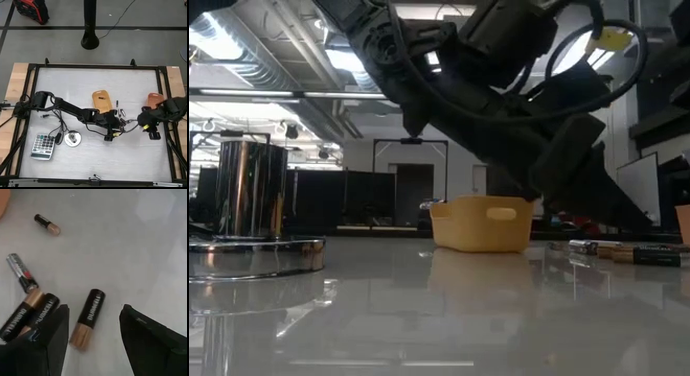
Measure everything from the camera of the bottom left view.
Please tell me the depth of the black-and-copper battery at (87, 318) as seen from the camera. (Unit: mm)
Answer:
roughly 124 mm
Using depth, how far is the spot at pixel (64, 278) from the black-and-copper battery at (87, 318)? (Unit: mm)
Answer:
roughly 54 mm
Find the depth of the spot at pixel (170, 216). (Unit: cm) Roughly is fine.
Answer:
roughly 22 cm
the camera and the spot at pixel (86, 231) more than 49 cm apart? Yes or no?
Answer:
no
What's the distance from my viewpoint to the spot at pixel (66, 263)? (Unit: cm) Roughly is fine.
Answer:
roughly 17 cm
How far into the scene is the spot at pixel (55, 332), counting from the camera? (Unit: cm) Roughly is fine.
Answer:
roughly 7 cm
